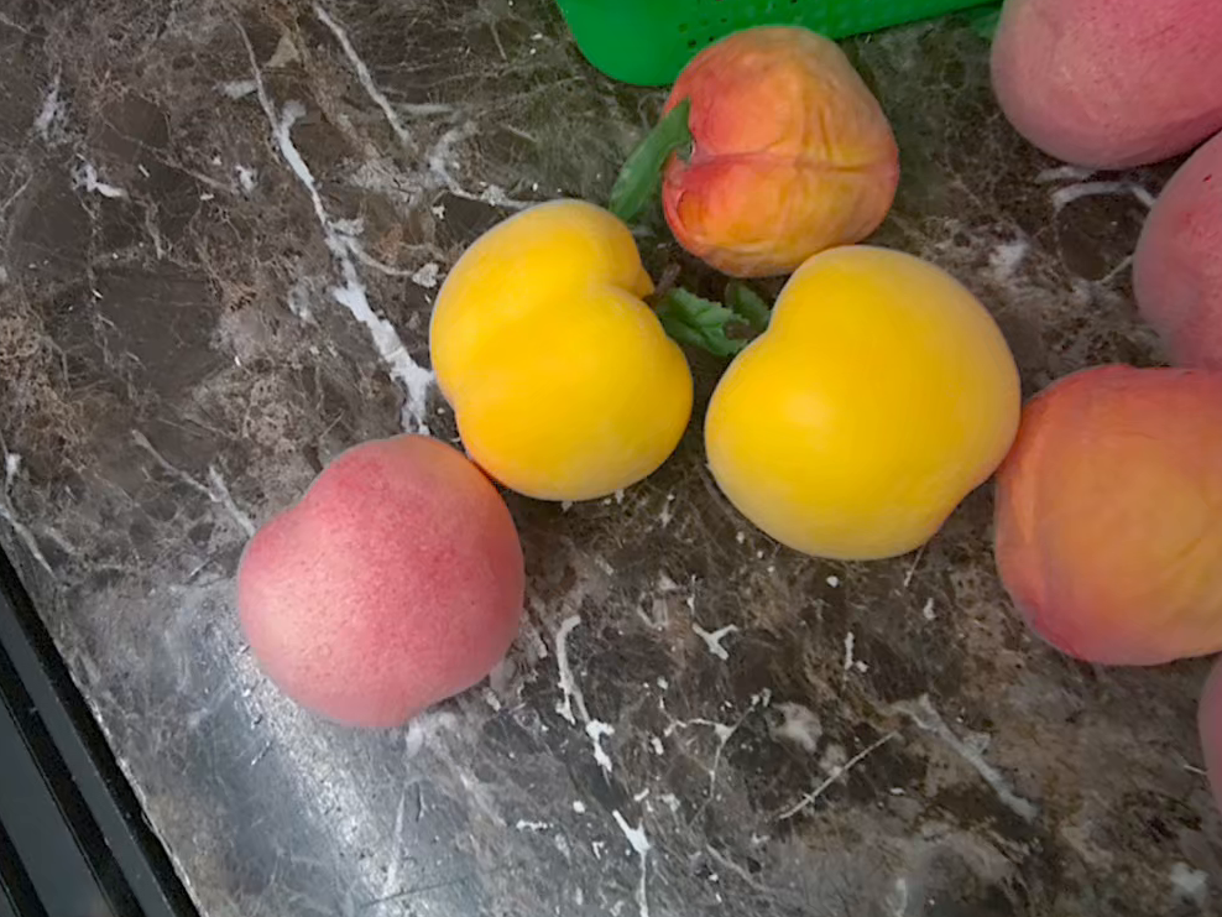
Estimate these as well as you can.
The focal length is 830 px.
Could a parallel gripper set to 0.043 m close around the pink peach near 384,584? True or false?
false

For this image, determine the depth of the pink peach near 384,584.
0.218 m

